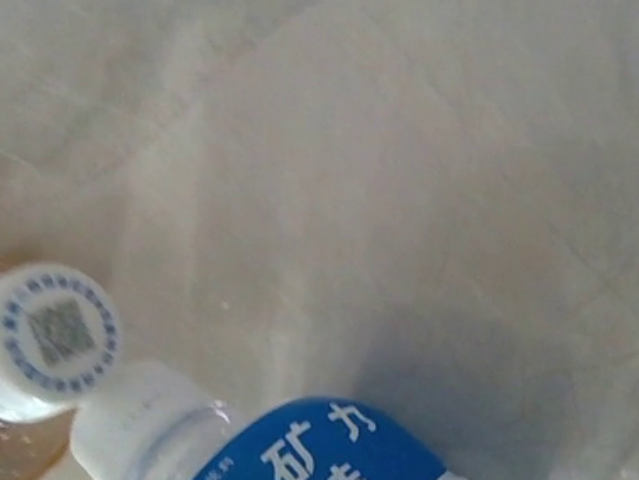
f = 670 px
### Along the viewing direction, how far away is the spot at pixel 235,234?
14.8 cm

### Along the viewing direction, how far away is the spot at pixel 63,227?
17.8 cm

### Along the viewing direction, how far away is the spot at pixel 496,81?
11.0 cm

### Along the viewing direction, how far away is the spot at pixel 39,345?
12.8 cm

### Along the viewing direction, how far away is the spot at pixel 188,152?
14.9 cm

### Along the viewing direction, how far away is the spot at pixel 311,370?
14.7 cm

